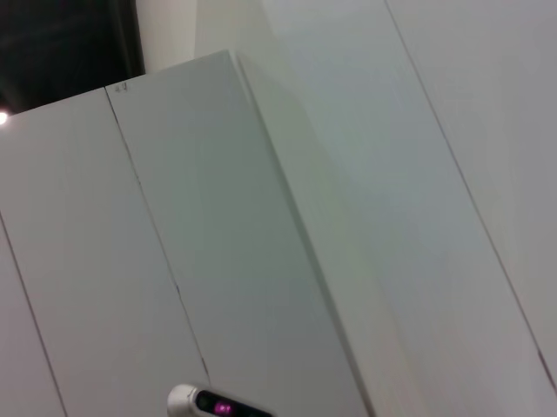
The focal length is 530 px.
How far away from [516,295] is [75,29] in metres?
4.438

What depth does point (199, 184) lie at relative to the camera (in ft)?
4.724

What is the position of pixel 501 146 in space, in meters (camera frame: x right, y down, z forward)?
(0.232, -0.069, 0.567)

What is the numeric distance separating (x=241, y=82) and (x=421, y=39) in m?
0.889

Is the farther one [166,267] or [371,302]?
[166,267]

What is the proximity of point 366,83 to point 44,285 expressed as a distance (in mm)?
1042

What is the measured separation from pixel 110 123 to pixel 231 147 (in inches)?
13.25

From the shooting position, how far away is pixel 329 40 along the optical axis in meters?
0.843

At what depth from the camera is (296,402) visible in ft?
4.554

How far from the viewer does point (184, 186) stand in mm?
1439

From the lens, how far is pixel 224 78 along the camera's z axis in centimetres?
147.3

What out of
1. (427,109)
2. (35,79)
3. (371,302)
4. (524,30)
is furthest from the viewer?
(35,79)

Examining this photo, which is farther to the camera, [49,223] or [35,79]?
[35,79]

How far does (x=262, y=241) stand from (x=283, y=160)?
23.0cm

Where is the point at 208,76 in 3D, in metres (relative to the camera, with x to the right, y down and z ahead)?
(-0.212, -0.374, 1.474)

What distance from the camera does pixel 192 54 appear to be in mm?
1884

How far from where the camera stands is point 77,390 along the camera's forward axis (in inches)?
54.06

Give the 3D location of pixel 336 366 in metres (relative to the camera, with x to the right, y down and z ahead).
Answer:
(0.137, 0.413, 1.399)

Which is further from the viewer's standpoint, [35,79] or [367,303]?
[35,79]

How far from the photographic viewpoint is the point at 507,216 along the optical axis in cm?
59.7

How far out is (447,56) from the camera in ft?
1.960

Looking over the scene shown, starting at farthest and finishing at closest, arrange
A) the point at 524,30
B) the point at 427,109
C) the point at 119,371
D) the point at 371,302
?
the point at 119,371, the point at 371,302, the point at 427,109, the point at 524,30

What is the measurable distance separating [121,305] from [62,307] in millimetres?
152
